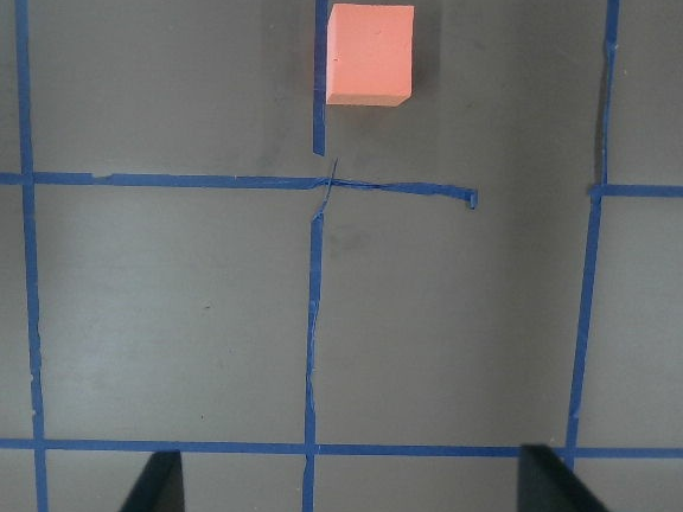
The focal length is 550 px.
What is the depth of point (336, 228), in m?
0.47
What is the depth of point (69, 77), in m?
0.45
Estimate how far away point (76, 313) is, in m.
0.48
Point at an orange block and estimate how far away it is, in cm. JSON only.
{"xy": [368, 36], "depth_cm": 38.9}
